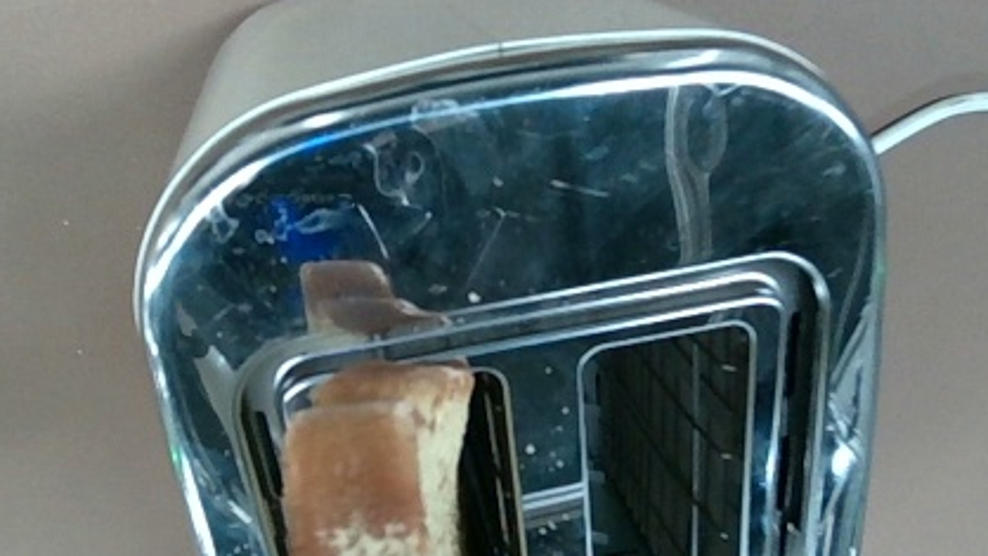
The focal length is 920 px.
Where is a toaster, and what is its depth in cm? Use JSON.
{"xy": [618, 195], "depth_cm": 16.6}
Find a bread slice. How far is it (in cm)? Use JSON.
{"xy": [369, 455], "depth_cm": 13.3}
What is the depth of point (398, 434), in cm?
13.5
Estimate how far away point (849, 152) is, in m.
0.172
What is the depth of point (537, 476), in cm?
19.6
